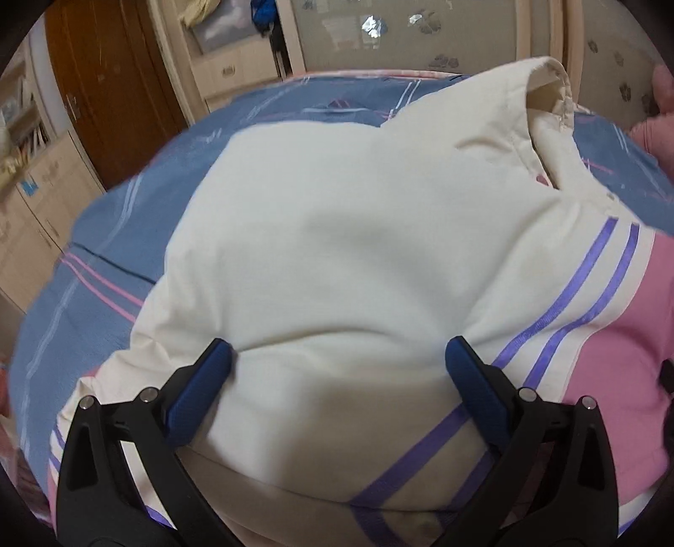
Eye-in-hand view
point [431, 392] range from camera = 9.3 centimeters
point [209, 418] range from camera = 8.3 centimeters
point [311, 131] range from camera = 13.2 centimeters
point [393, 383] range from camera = 9.6 centimeters
